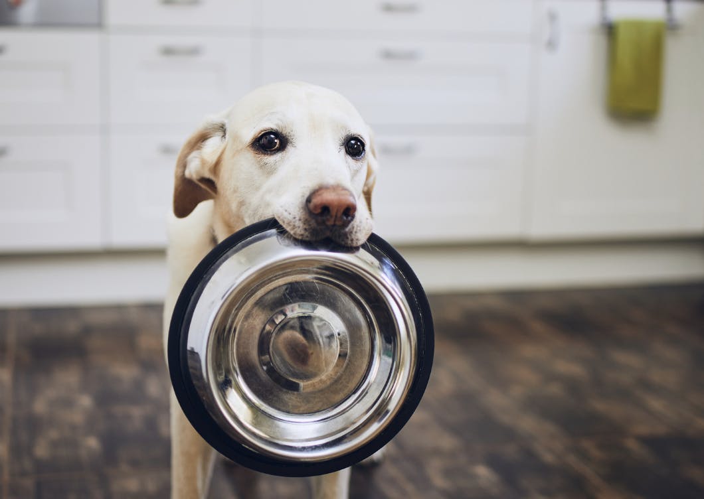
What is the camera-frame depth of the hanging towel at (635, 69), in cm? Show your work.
Opposite edges: (637, 19), (634, 119)
Real size parallel to the image plane: about 33.2 cm
Size in the image = sqrt((637 - 634)^2 + (119 - 19)^2) = 100 px
Focal length: about 820 px
Depth = focal length * real size / size in the image = 820 * 33.2 / 100 = 272.2 cm
